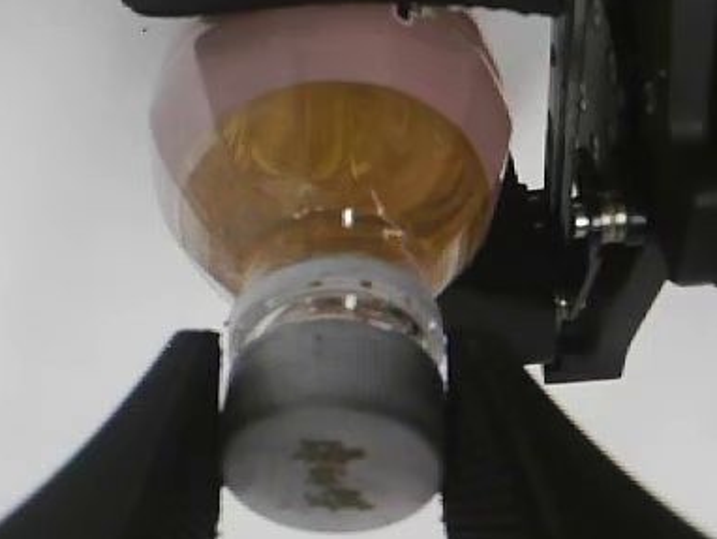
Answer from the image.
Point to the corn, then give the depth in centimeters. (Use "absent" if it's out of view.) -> absent
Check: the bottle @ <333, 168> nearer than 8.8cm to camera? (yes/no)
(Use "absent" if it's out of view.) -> no
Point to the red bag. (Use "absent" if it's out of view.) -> absent
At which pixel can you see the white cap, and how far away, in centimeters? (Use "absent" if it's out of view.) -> <333, 440>, 10.6cm
